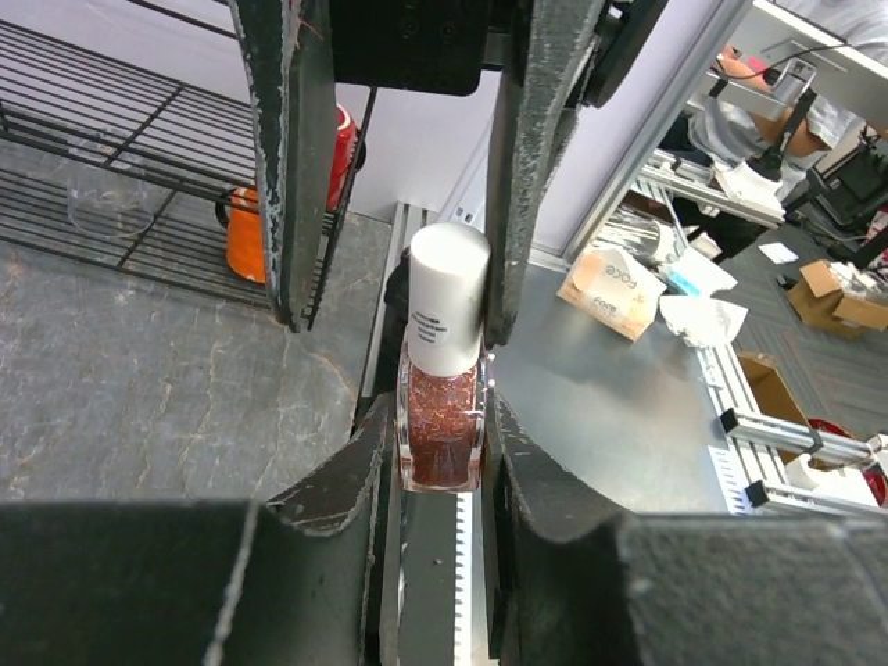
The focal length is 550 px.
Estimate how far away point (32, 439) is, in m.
0.448
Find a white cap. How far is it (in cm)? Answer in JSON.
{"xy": [448, 253], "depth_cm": 10.2}
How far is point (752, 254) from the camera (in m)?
3.252
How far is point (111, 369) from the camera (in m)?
0.512
